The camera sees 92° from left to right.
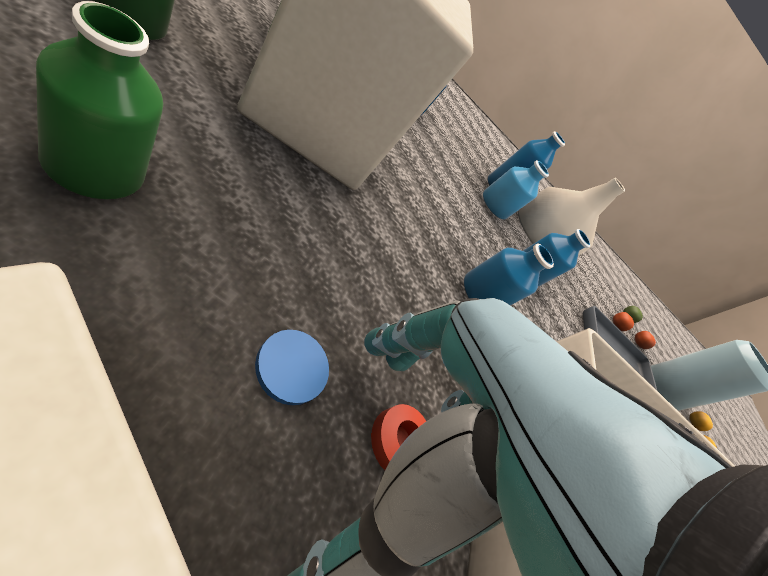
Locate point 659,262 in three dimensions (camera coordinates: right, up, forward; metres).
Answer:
(1.598, 0.148, 2.167)

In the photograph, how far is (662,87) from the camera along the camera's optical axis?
5.414 ft

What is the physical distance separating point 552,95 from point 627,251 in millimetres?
1016

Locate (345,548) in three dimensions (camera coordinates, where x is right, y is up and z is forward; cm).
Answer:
(-1.2, -8.1, 11.6)

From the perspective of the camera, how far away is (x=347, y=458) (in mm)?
206

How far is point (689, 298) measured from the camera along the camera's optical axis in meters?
2.258

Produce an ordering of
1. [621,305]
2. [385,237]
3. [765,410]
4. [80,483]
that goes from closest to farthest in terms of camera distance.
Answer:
[80,483], [385,237], [621,305], [765,410]

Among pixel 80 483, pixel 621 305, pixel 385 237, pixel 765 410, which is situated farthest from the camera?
pixel 765 410

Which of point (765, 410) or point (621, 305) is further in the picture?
point (765, 410)

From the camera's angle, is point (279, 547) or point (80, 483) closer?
point (80, 483)

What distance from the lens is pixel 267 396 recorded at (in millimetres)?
195

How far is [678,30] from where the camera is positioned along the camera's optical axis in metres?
1.518

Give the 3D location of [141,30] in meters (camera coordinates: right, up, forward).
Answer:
(-0.097, 0.103, 0.150)

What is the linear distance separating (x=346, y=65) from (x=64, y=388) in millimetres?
234

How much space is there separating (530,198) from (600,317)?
0.195m

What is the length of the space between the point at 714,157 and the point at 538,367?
2.343 meters

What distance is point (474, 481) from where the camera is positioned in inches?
3.44

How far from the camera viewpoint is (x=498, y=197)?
1.532ft

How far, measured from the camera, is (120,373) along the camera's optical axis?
6.35 inches

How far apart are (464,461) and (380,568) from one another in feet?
0.149

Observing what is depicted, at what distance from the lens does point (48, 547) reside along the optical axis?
87 mm

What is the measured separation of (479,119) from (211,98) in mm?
487
